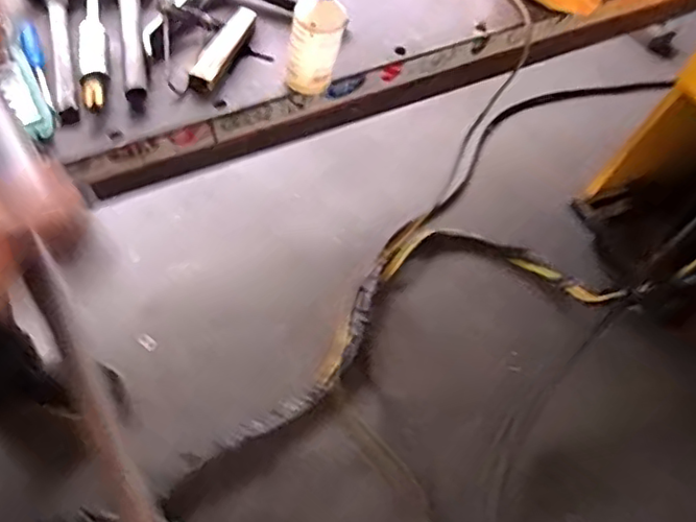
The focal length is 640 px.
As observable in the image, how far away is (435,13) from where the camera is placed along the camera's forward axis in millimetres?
1146

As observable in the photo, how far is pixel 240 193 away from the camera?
4.955ft

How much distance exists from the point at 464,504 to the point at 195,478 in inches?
18.44

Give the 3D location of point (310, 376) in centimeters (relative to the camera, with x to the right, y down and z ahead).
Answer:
(-8.5, 23.0, 132.2)

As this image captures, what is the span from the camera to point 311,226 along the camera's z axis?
60.24 inches

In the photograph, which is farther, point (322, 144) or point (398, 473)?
point (322, 144)

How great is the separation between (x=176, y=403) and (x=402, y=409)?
433 mm

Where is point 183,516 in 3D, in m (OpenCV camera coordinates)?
(-0.290, 0.441, 1.106)

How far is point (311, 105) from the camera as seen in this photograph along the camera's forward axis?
1066 millimetres

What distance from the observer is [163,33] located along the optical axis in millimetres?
919

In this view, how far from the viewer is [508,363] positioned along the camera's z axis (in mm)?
1485

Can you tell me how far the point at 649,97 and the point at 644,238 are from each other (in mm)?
629

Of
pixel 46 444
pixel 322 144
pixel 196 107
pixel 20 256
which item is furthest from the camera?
pixel 322 144

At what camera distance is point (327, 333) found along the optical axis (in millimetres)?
1375

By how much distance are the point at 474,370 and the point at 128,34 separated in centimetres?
102.1

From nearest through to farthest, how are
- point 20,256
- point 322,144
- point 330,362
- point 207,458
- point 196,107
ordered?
point 20,256 < point 196,107 < point 207,458 < point 330,362 < point 322,144

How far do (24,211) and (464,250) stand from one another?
1.309 meters

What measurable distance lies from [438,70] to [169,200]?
67.6 cm

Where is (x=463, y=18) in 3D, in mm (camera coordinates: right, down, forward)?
(189, -419, 1148)

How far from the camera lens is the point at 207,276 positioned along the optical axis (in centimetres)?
144.2

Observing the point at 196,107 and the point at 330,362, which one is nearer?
the point at 196,107

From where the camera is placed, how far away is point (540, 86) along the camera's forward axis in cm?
183.9

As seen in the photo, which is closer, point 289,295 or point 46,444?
point 46,444
